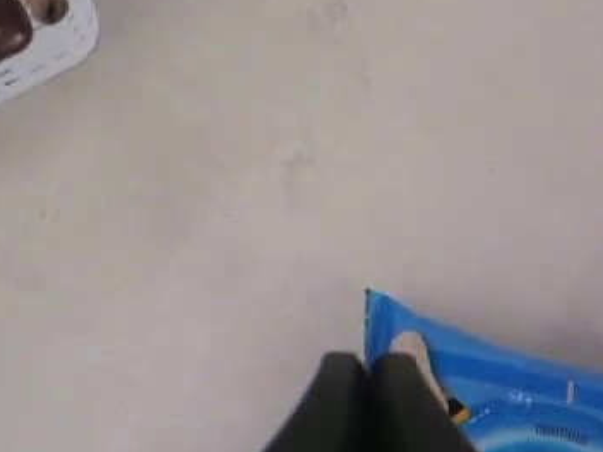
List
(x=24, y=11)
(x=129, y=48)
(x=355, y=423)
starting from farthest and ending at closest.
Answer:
(x=129, y=48)
(x=24, y=11)
(x=355, y=423)

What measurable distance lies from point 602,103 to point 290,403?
0.148 m

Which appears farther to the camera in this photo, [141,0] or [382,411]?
[141,0]

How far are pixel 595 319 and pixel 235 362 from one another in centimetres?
11.8

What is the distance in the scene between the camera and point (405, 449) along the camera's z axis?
88 mm

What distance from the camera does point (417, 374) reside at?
10.8cm

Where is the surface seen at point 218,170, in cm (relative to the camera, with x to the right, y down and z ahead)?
(-2.9, -1.9, 29.5)

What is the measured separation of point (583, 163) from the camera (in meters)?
0.285

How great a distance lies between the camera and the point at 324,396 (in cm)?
10.0

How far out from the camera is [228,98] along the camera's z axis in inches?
11.89

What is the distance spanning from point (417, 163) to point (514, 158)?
0.034 m

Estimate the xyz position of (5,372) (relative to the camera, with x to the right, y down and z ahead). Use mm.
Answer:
(-96, 47, 283)

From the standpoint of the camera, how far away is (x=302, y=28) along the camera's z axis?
306mm

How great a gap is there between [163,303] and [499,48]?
147 millimetres

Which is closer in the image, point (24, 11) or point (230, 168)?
point (24, 11)

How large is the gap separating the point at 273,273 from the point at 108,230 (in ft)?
0.193

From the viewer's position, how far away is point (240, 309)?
283 mm

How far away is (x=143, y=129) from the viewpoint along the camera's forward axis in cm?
30.2

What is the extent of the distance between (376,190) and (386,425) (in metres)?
0.198

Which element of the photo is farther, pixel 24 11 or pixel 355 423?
pixel 24 11

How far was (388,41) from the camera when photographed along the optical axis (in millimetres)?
302

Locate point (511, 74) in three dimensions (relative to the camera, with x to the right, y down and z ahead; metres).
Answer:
(0.074, -0.054, 0.295)

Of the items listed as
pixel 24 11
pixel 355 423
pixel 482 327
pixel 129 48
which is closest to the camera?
pixel 355 423
